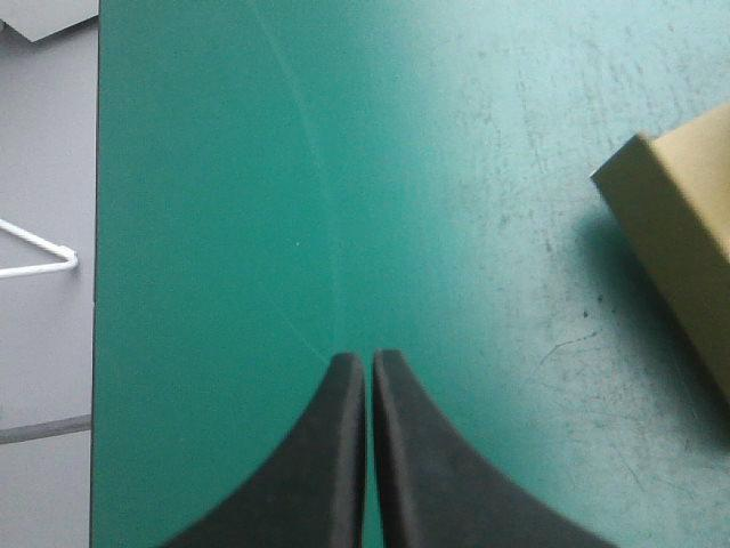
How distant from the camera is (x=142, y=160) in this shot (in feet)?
1.578

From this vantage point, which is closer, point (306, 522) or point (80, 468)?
point (306, 522)

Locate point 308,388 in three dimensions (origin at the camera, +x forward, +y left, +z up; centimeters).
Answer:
(39.3, 3.6, -10.0)

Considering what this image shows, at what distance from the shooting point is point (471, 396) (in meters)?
0.364

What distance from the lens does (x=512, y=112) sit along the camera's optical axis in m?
0.408

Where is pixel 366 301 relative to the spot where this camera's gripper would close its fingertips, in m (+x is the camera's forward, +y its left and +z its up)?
(0.278, -0.003, -0.008)

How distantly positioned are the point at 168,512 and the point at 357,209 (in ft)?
0.824

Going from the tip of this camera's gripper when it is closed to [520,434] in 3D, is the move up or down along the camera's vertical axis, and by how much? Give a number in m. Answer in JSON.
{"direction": "down", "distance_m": 0.085}

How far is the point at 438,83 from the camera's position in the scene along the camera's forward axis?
0.429m

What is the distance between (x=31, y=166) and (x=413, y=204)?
1.515 metres

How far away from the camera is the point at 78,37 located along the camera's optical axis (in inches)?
65.11

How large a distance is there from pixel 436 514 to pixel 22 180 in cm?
178.8

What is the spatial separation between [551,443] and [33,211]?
61.56 inches

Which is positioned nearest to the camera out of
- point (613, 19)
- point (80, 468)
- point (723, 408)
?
point (723, 408)

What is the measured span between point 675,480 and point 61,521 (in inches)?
54.76

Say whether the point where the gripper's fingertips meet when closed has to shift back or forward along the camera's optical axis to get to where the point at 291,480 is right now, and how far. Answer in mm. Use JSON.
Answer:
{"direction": "back", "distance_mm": 47}

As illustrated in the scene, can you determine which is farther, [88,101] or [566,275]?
[88,101]

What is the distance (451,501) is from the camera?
6.6cm

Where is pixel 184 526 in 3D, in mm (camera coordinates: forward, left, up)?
(392, 121, -194)

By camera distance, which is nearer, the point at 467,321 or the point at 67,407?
the point at 467,321

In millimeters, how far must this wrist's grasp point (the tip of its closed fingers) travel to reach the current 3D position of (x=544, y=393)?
267

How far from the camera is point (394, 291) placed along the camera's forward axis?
39.5 cm

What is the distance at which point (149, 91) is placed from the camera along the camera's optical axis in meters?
0.498

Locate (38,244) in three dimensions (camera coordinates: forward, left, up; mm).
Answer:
(1475, 834, 2)

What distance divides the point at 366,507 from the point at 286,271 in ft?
0.557

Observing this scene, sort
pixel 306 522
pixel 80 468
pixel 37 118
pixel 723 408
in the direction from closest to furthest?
pixel 306 522, pixel 723 408, pixel 80 468, pixel 37 118

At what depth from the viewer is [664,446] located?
0.330 m
